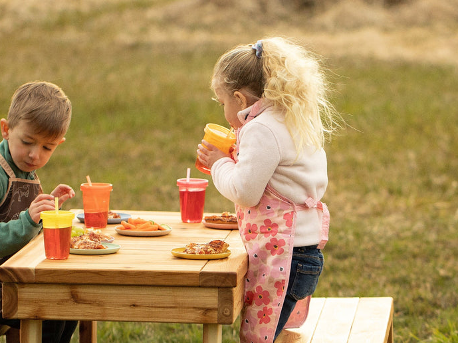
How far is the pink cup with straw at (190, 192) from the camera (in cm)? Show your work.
Edges: (188, 168), (188, 222)
True span: about 25.2 cm
Span in the image = 222 - 168 = 54 px
Focal length: about 1890 px
Distance from the camera = focal length * true span / span in the image = 1890 * 25.2 / 54 = 882.0 cm
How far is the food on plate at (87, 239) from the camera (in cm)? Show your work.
Edges: (71, 239), (109, 239)
True span: about 14.9 cm
Span in the image = 109 - 71 = 38 px
Distance from the camera = focal length * true span / span in the image = 1890 * 14.9 / 38 = 741.1 cm
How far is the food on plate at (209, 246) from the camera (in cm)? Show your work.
Edges: (184, 249), (229, 246)
True span: about 17.3 cm
Span in the image = sqrt((229 - 184)^2 + (249 - 246)^2) = 45 px
Distance from the camera = focal length * true span / span in the image = 1890 * 17.3 / 45 = 726.6 cm
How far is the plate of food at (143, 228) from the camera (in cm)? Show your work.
Edges: (115, 228), (171, 230)
True span: about 23.9 cm
Span in the image = sqrt((171 - 115)^2 + (230 - 228)^2) = 56 px
Distance from the camera = focal length * true span / span in the image = 1890 * 23.9 / 56 = 806.6 cm
